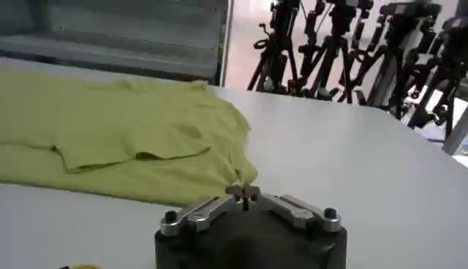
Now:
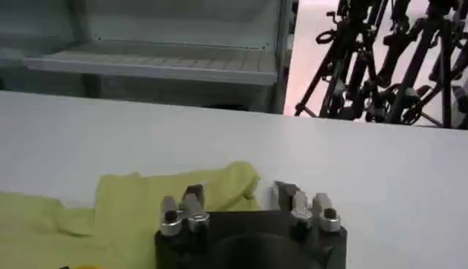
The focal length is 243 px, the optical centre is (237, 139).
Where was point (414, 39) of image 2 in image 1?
[321, 50]
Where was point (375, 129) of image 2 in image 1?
[257, 94]
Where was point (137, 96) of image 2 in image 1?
hidden
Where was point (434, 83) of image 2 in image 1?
[342, 87]
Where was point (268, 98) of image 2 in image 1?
hidden
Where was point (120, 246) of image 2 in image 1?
[86, 121]
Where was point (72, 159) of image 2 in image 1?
[52, 92]
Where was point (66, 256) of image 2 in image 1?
[56, 122]
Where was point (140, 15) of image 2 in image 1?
[101, 11]
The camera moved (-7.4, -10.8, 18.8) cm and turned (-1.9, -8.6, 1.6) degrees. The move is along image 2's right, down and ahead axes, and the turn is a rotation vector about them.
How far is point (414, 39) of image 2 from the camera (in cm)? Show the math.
In image 1: (321, 50)
Lens distortion: small
Corrected for the turn = (321, 50) rotated by (1.9, 8.6, -1.6) degrees = (363, 31)
Disparity in x = 363 - 414 = -51 px
Pixels from centre = 363 - 237 = 126 px
Depth = (focal length · move right - pixels from centre · move ahead) / disparity = (243 · (-7.4) - 126 · 18.8) / (-51) = (-1798.2 - 2368.8) / (-51) = -4167 / (-51) = 81.7 cm
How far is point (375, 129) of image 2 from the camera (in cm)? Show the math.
In image 1: (257, 94)
Lens distortion: small
Corrected for the turn = (257, 94) rotated by (1.9, 8.6, -1.6) degrees = (293, 83)
Disparity in x = 293 - 375 = -82 px
Pixels from centre = 293 - 237 = 56 px
Depth = (focal length · move right - pixels from centre · move ahead) / disparity = (243 · (-7.4) - 56 · 18.8) / (-82) = (-1798.2 - 1052.8) / (-82) = -2851 / (-82) = 34.8 cm
